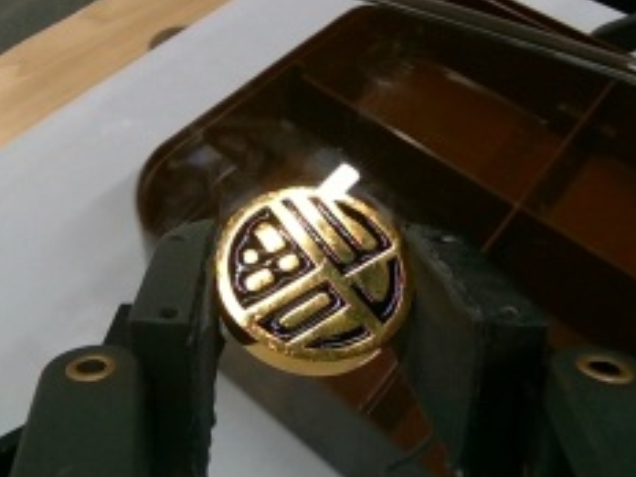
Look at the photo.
| the spot at x=80, y=335 distance from lens (mm) | 257 |
| more remote of the spot at x=530, y=100 and the spot at x=67, y=165 | spot at x=530, y=100 |
| the spot at x=546, y=56 depth (from camera) (mm) | 345 |
| farther one between the spot at x=272, y=439 and the spot at x=165, y=69 | spot at x=165, y=69 |
| lens-to-spot at x=130, y=261 distance (mm) | 283 |
